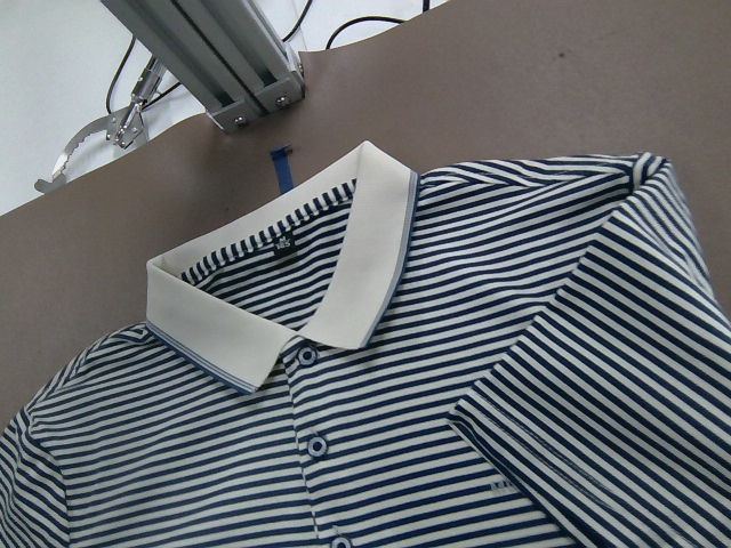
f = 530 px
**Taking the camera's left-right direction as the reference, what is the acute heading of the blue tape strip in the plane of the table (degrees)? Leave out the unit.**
77

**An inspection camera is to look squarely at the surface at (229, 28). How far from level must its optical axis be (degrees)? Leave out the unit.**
1

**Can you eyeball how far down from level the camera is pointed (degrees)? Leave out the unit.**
64

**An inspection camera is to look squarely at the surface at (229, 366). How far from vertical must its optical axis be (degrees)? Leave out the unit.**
6

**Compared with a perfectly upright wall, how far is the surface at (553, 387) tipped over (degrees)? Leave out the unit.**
67

